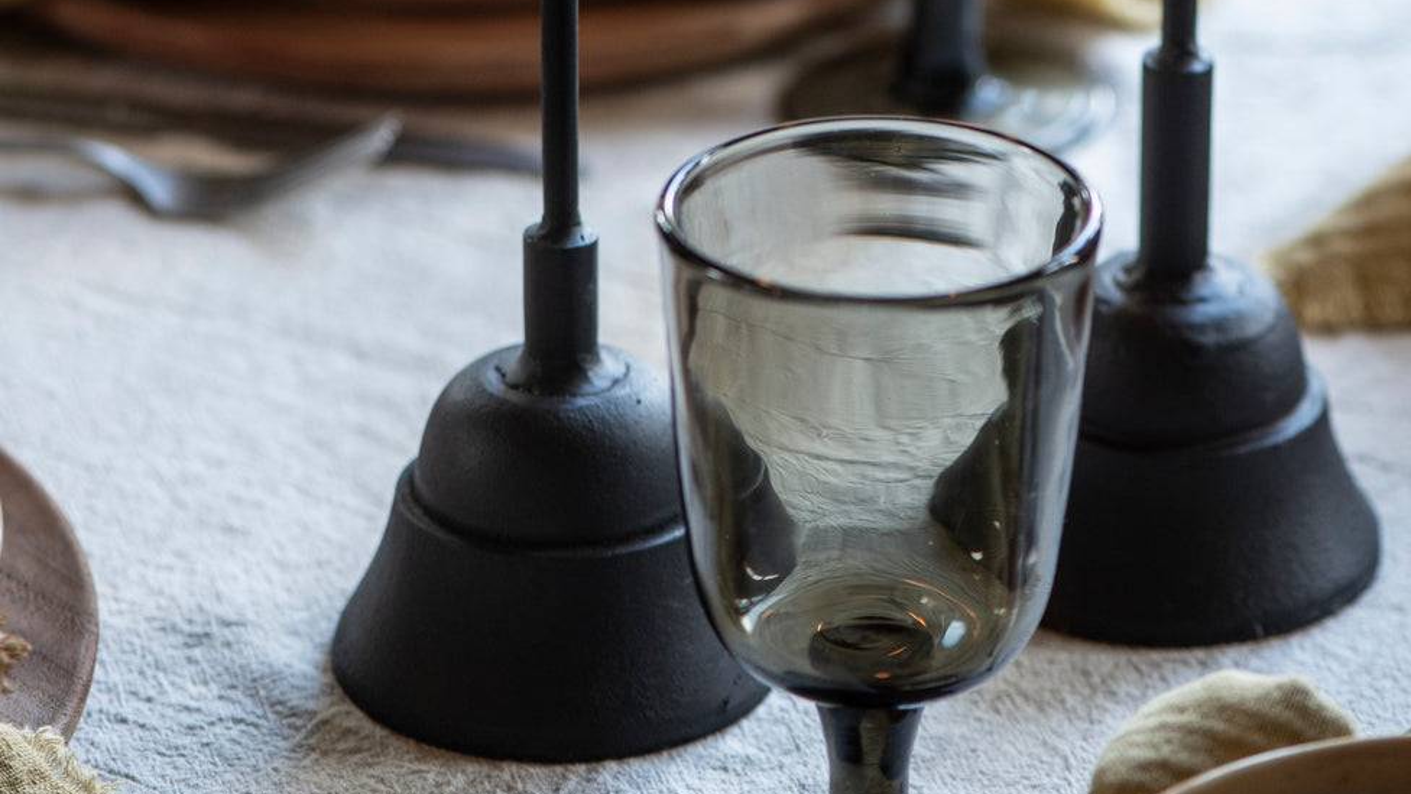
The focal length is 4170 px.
Before I go further, how long is the wine glass foot at pixel (995, 103)? Answer: around 8.1 centimetres
Find the distance between the wooden charger plate at pixel (473, 31) and the camera. Answer: around 105.1 centimetres
Out of the wine glass foot at pixel (995, 103) and the black iron candlestick at pixel (548, 418), which one is the farther away? Answer: the wine glass foot
What's the straight distance from the wooden charger plate at pixel (473, 31) over to the wine glass foot at pixel (995, 103)? Answer: around 13.3 centimetres
